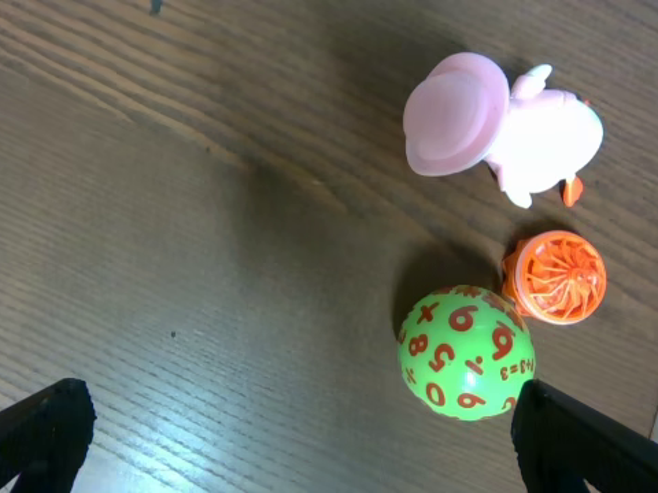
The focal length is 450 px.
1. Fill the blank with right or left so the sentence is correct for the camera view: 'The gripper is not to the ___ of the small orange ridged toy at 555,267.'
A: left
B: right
B
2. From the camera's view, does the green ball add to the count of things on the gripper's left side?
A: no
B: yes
A
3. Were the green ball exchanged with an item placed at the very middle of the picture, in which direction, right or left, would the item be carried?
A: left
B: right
B
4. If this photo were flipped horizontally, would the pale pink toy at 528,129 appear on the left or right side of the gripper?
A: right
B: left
B
